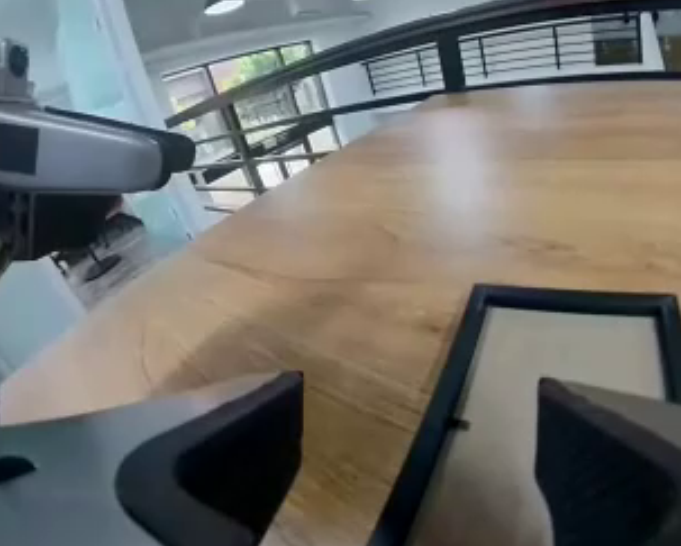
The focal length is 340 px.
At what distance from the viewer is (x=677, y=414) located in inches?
1.93

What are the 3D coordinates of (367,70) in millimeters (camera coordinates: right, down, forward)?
(396, -3880, 5838)

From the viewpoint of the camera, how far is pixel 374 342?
0.200 metres

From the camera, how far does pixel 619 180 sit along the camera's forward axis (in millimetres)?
232

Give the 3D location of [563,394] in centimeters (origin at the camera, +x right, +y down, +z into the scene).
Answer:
(5.4, 3.3, 7.3)

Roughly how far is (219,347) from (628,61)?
6.109 m

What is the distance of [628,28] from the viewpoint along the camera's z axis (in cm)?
306.8

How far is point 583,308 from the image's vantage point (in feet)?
0.484

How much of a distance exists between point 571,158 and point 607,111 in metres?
0.207

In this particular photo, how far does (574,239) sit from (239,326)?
0.821 feet

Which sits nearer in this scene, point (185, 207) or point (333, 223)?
point (333, 223)

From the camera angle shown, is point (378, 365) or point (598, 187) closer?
point (378, 365)

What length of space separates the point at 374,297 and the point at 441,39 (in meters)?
0.921

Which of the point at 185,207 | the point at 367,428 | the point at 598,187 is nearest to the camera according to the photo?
the point at 367,428

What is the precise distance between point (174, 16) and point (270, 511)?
210.59 inches

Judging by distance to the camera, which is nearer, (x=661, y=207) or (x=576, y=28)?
(x=661, y=207)

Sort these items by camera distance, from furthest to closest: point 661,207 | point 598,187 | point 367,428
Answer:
point 598,187 → point 661,207 → point 367,428

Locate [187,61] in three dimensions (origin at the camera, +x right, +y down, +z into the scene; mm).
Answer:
(-2280, -2834, 4172)

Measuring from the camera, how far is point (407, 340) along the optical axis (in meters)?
0.192

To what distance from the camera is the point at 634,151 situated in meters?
0.259

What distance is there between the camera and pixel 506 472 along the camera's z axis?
0.111 metres

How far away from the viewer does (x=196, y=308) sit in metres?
0.299

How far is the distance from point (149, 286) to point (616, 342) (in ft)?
1.368
